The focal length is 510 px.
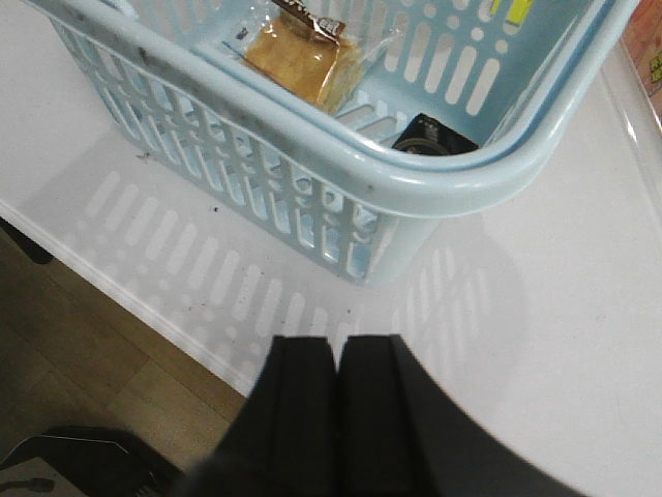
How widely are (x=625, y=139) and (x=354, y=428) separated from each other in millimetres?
451

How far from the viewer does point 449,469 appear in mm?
68

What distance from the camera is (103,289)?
1.164 feet

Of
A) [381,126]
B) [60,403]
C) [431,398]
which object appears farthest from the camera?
[60,403]

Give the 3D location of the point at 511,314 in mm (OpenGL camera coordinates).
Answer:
(130, -55, -361)

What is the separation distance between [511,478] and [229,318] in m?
0.297

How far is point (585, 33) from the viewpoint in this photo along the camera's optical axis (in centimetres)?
22.5

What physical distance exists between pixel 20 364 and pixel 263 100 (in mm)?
1178

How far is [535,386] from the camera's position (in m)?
0.339

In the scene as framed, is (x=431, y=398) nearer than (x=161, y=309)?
Yes

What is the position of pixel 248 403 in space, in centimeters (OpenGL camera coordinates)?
(-1.3, -2.9, -8.8)

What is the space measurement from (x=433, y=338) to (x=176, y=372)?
0.912m

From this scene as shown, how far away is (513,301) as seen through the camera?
36.6cm

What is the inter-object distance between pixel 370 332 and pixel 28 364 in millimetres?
1053

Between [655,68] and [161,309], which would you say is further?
[655,68]

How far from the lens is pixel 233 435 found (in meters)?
0.079

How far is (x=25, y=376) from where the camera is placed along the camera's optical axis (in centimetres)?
111.0

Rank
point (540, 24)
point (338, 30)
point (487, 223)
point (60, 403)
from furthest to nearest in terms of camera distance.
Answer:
point (60, 403), point (487, 223), point (338, 30), point (540, 24)

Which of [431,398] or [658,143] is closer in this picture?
[431,398]

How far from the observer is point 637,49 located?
0.463 m

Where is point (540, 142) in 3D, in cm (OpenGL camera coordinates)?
(8.0, 3.5, -19.3)

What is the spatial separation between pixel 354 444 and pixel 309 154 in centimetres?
13.0

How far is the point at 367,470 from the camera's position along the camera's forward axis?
7.3 centimetres
